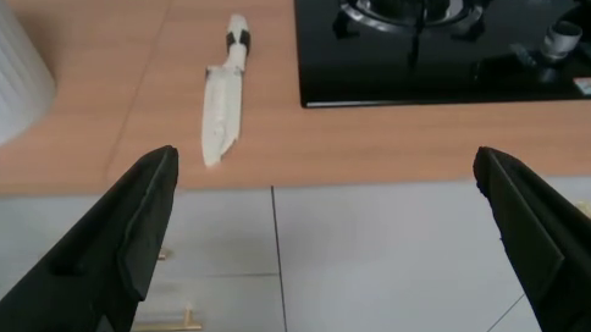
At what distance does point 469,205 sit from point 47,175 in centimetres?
48.7

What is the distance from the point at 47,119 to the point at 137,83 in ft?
0.362

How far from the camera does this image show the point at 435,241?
22.70 inches

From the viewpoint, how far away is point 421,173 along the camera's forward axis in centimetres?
42.6

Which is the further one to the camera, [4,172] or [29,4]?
[29,4]

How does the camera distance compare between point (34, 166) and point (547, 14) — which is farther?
point (547, 14)

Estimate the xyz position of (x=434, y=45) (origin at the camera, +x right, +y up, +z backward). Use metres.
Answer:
(0.195, 0.169, -0.559)

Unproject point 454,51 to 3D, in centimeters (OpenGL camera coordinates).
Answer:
(22.0, 15.8, -54.9)

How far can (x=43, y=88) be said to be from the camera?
0.458m

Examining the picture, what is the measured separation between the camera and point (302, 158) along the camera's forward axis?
0.433 m

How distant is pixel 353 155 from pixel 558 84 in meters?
0.298

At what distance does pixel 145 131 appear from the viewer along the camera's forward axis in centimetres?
45.2

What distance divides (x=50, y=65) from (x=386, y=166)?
46.0cm

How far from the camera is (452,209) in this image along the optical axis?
19.83 inches

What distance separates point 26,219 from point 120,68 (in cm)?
22.1

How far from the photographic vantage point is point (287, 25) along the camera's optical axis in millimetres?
597

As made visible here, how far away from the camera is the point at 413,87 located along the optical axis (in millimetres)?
505

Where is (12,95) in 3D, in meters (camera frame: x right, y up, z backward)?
(-0.292, 0.073, -0.411)

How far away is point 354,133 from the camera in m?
0.452

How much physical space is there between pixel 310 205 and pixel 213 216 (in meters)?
0.126
